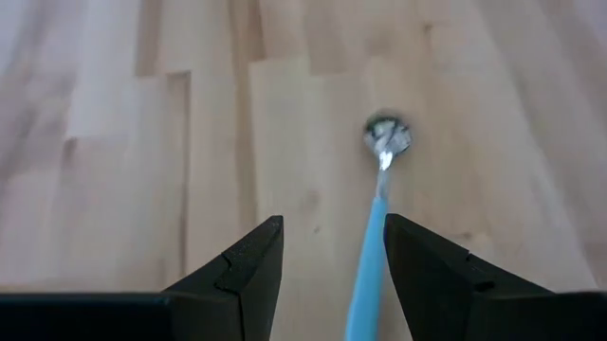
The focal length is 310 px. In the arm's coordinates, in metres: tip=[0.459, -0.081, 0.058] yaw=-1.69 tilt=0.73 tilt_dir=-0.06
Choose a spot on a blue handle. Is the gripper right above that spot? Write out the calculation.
Blue handle: at (365, 275)
Spot straight below the gripper: (331, 252)
Error right in the picture ≈ 0.019 m
Error up in the picture ≈ -0.013 m
Picture right, in the arm's axes = (cos(yaw), sin(yaw)) = (cos(-1.69), sin(-1.69)) = (-0.119, -0.993)
Picture up, in the arm's axes = (-sin(yaw), cos(yaw)) = (0.993, -0.119)
Move = error right × picture right + error up × picture up = 0.019 × (-0.119, -0.993) + (-0.013) × (0.993, -0.119) = (-0.015, -0.017) m
Target = tip + move = (0.459, -0.081) + (-0.015, -0.017) = (0.444, -0.098) m
Distance to move = √((-0.015)² + (-0.017)²) = 0.023 m
Lined up (within 0.02 m)? 0.023 ≥ 0.02, so no
